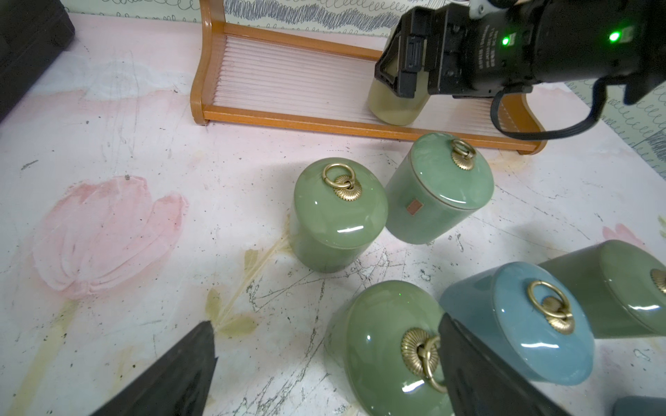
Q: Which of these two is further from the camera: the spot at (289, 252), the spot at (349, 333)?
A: The spot at (289, 252).
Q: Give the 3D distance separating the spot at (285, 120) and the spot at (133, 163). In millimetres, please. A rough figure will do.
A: 164 mm.
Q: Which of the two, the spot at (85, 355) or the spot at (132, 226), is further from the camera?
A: The spot at (132, 226).
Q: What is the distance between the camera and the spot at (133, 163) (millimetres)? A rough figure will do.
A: 240 mm.
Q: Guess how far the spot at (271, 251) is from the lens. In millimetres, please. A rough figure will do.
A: 227 mm.
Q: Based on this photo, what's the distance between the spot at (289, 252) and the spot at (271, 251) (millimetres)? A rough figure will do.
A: 17 mm.
